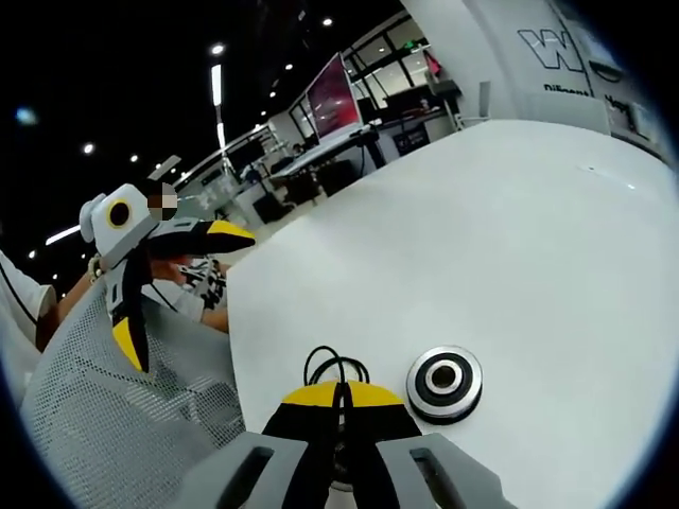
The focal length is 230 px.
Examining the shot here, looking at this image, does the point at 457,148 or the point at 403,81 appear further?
the point at 403,81

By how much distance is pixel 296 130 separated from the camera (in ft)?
12.939

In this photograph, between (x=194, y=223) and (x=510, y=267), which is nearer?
(x=510, y=267)

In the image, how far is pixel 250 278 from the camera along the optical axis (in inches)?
13.55

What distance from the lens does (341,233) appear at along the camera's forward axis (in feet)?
1.063

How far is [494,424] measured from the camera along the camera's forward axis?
0.259 feet

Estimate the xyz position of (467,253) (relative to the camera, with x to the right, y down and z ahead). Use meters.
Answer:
(0.115, -0.015, 0.184)

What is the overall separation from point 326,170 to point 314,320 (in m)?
2.076

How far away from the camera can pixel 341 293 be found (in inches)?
8.73

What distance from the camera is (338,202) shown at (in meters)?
0.441

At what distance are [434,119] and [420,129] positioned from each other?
0.222 metres

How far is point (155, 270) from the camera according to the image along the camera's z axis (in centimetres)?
20.5

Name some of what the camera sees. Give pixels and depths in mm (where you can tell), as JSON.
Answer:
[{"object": "rings", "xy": [336, 369]}, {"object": "wheel", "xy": [444, 383], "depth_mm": 98}]

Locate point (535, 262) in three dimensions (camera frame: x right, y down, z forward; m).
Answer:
(0.162, -0.006, 0.138)

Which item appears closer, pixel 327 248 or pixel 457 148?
pixel 327 248

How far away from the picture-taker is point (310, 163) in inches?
19.30

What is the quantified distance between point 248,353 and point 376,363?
137mm

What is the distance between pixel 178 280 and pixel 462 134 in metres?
0.785
